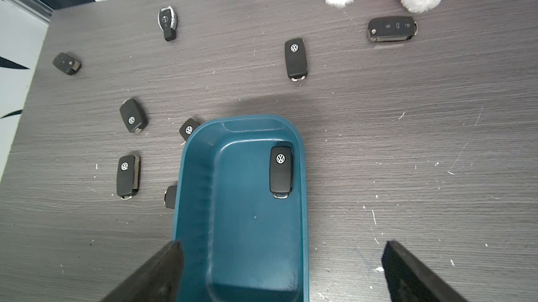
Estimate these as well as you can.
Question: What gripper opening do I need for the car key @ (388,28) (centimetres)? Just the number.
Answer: 3.7

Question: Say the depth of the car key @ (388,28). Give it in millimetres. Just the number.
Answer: 318

